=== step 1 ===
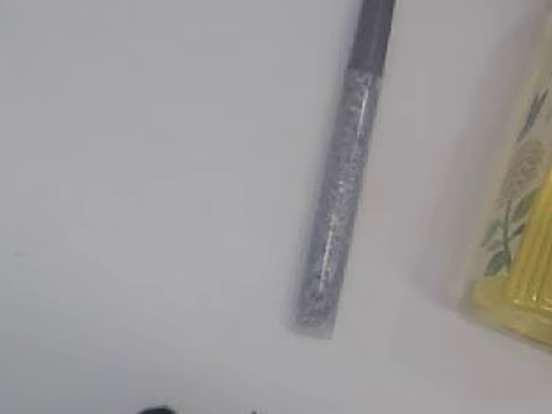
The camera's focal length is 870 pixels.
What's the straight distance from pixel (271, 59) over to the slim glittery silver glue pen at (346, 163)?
Looks like 4.8 centimetres.
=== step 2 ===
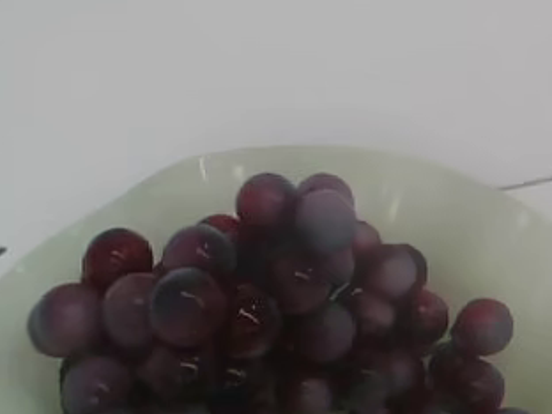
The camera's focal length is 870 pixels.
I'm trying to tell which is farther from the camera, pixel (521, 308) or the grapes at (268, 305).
The more distant is pixel (521, 308).
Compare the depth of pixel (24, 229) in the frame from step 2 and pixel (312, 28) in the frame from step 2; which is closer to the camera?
Pixel (24, 229) in the frame from step 2 is closer.
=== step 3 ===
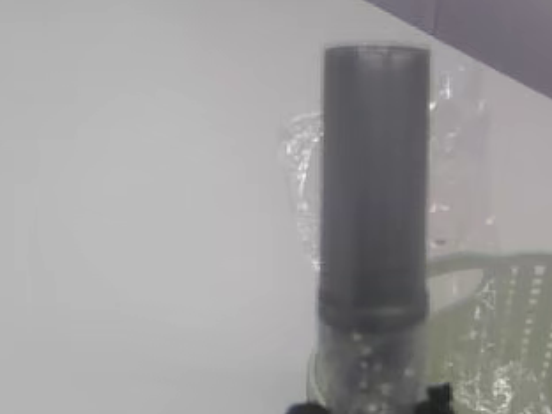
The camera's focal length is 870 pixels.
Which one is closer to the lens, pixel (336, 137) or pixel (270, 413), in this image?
Pixel (336, 137).
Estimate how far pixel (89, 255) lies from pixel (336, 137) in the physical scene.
Approximately 41.1 centimetres.
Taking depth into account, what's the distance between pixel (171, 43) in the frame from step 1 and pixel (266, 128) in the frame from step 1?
It's about 4.4 centimetres.
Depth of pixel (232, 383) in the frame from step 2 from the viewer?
Somewhere near 22.1 centimetres.
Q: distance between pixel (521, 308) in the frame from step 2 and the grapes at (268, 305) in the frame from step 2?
Roughly 10.4 centimetres.
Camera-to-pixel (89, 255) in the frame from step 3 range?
Close to 49.3 centimetres.
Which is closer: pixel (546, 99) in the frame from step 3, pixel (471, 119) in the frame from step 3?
Pixel (471, 119) in the frame from step 3 is the nearer one.
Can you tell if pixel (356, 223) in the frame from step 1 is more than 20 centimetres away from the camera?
yes
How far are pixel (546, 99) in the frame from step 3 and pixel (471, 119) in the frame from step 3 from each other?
Estimated: 43.3 centimetres.
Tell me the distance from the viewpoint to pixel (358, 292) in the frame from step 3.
The camera is 10.0 centimetres from pixel (358, 292) in the frame from step 3.
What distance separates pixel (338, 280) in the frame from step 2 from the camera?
Looks like 24.4 centimetres.
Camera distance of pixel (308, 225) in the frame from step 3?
It's roughly 30.7 centimetres from the lens.
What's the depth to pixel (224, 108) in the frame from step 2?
Approximately 36.7 centimetres.
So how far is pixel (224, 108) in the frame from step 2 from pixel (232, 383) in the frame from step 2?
approx 17.0 centimetres
